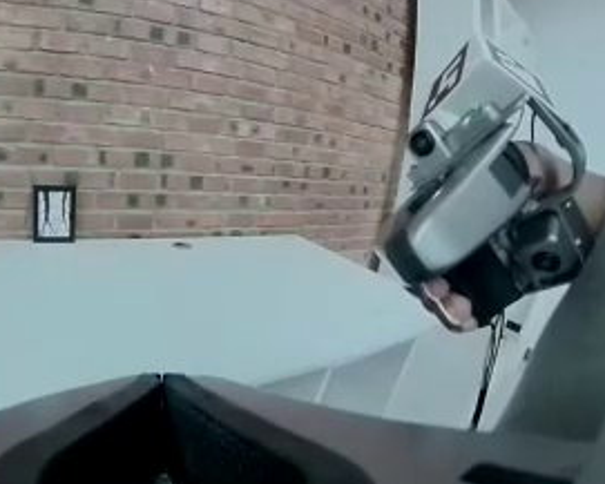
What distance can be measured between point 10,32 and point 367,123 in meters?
1.31

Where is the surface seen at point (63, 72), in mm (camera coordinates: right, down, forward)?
(-552, -428, 618)

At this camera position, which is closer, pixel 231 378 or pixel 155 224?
pixel 231 378

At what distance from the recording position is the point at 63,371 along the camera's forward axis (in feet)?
1.16

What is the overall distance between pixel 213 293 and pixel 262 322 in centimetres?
13.1

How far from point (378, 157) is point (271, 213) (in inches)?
24.03

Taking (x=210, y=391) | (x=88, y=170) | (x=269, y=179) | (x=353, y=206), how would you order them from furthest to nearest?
(x=353, y=206) → (x=269, y=179) → (x=88, y=170) → (x=210, y=391)

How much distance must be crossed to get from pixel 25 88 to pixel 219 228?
2.375 ft

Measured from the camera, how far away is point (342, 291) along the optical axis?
2.853 ft

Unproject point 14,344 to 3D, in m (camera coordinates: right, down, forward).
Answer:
(-0.390, 0.164, 0.353)

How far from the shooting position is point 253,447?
0.07 m

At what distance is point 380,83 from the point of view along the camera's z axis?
1421mm

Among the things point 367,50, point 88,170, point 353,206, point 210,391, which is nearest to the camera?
point 210,391

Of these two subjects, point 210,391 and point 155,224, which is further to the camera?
point 155,224

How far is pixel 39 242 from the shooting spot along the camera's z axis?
2.233 feet

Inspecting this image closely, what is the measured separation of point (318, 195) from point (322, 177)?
0.07 metres

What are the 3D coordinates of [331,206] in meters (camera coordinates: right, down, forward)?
(0.118, -0.142, 1.423)

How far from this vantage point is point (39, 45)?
554mm

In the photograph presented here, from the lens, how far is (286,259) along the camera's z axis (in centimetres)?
100.9

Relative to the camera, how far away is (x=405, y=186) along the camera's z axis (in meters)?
1.57

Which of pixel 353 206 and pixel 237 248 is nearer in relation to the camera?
pixel 237 248

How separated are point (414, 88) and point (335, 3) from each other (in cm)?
51.0

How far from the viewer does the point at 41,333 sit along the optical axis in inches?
15.66
